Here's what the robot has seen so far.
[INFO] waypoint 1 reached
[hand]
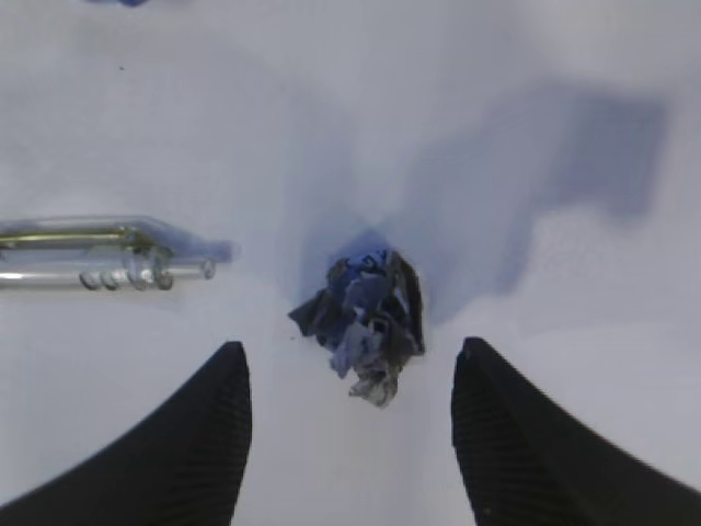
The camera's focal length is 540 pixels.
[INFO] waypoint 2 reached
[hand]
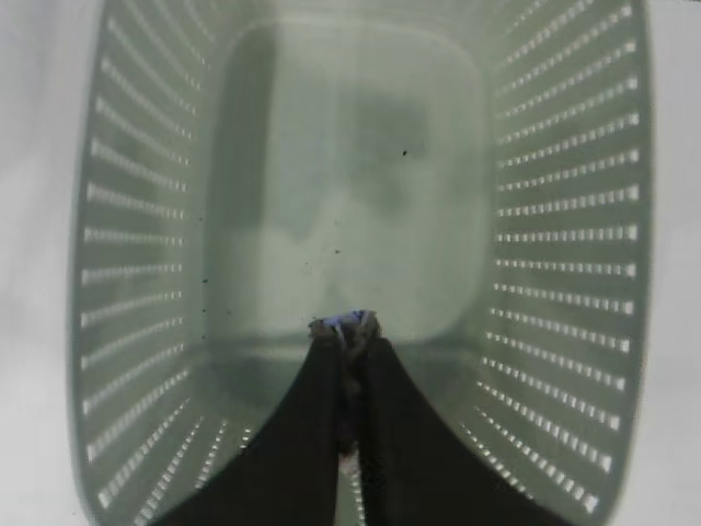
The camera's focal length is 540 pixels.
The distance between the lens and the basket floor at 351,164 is 23.9cm.
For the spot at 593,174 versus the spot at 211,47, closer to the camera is the spot at 593,174.
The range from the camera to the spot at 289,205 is 23.5cm.
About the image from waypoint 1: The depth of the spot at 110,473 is 7.1cm.
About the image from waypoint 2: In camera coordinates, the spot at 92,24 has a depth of 23.0cm.
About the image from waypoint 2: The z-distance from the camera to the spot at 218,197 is 23.1cm.
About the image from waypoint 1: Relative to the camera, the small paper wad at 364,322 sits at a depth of 12.0cm.
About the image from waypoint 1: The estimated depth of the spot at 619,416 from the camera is 14.8cm.
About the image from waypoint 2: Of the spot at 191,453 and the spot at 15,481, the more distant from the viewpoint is the spot at 15,481.
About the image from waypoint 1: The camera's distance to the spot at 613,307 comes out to 13.6cm.
